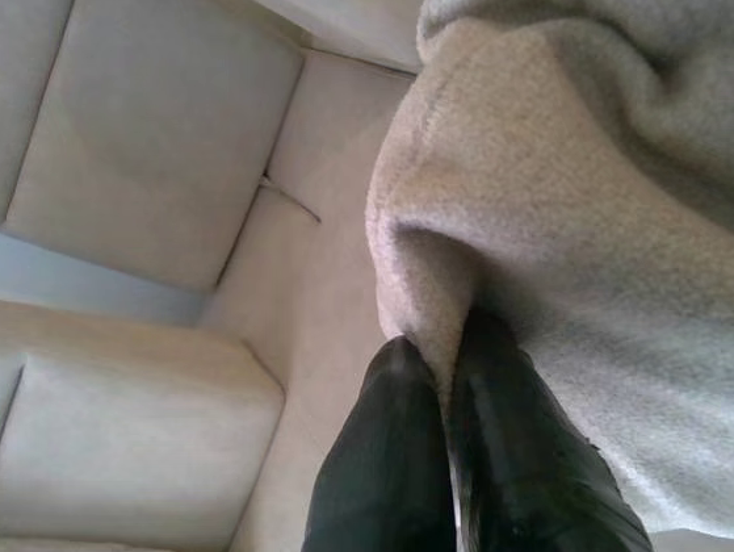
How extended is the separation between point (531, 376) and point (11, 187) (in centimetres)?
108.3

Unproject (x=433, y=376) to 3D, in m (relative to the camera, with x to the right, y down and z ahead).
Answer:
(0.009, 0.014, 0.072)

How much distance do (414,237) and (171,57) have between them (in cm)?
99.8

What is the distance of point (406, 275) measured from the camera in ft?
0.238

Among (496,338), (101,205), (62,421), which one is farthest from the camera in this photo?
(101,205)

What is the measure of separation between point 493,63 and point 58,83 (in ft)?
3.375

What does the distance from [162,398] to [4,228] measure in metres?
0.445

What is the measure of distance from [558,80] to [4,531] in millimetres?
1035

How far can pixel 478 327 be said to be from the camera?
0.236ft

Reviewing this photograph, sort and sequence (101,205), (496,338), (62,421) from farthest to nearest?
(101,205) → (62,421) → (496,338)

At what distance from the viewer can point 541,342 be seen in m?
0.088

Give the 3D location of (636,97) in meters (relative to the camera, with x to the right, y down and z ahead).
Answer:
(0.038, -0.025, 0.073)

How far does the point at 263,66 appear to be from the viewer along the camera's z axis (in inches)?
38.80

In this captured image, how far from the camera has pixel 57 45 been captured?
2.923ft

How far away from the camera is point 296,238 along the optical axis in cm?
95.8

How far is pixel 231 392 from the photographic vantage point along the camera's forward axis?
0.856m

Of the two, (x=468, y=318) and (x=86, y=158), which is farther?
(x=86, y=158)

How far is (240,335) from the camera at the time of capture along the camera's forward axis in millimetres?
1041

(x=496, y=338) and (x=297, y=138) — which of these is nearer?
(x=496, y=338)

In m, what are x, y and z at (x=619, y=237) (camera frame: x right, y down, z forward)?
(0.031, -0.005, 0.064)

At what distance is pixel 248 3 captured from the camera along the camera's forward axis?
938 millimetres

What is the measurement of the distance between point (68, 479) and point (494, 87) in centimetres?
94.6

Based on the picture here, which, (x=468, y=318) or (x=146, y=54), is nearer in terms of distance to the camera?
(x=468, y=318)
